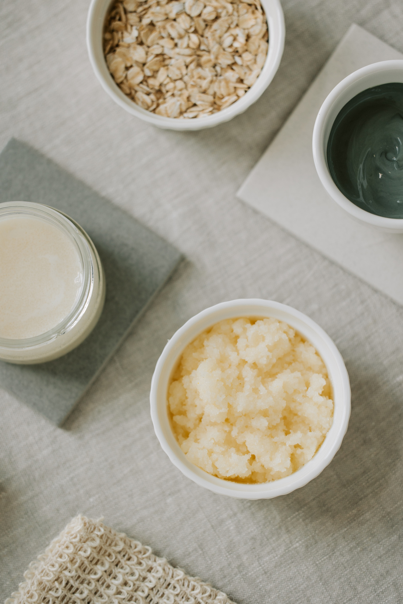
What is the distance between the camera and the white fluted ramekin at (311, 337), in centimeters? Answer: 26.6 centimeters or so.
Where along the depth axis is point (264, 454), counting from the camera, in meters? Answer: Maybe 0.251 meters.
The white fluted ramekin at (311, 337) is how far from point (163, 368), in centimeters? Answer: My estimate is 6.9 centimeters.
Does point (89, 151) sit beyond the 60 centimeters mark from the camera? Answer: Nope.
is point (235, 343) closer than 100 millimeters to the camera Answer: Nope.
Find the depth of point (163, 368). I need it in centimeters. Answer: It's about 26.5 centimeters away.
